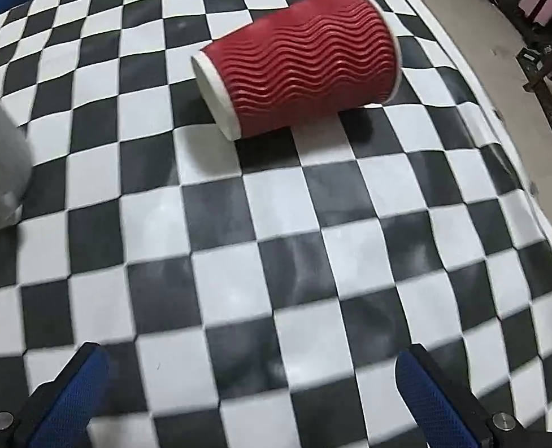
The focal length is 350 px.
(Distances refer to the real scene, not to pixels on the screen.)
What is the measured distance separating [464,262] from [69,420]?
0.23 metres

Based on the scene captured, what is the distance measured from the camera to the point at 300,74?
0.18m

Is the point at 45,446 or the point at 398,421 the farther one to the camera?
the point at 398,421

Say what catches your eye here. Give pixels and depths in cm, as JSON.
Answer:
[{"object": "toppled red ribbed paper cup", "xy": [299, 61], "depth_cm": 17.9}]

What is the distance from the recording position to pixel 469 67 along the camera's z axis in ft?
0.96

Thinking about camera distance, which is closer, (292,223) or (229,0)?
(292,223)

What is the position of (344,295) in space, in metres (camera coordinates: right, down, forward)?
(0.040, 0.041, 0.196)

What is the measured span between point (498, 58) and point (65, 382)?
2.23 m

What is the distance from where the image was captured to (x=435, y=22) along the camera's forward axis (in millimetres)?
314

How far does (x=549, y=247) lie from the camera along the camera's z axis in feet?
0.73

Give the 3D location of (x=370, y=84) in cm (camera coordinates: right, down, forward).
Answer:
(5.8, -8.6, 19.6)

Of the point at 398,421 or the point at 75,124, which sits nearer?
the point at 398,421

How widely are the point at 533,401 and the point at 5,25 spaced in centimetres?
62.6

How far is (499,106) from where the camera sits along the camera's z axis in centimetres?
136.0

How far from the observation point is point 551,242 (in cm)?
22.4

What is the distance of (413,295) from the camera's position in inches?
7.90

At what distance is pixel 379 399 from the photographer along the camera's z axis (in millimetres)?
177

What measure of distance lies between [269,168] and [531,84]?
2.05 metres
